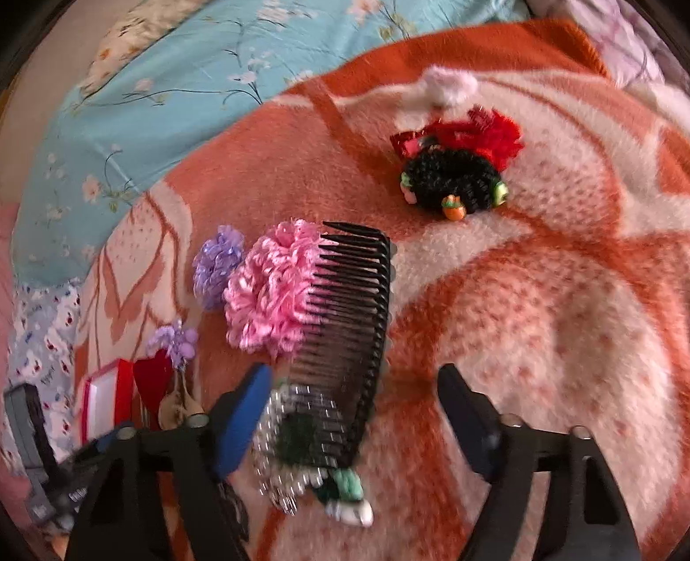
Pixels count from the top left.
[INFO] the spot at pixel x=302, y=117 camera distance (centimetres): 31.7
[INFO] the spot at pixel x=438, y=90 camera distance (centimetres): 20.2
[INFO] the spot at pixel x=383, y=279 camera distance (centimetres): 14.5
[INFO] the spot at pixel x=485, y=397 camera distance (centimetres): 7.7
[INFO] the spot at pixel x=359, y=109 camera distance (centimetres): 27.0
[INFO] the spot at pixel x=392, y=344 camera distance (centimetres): 14.1
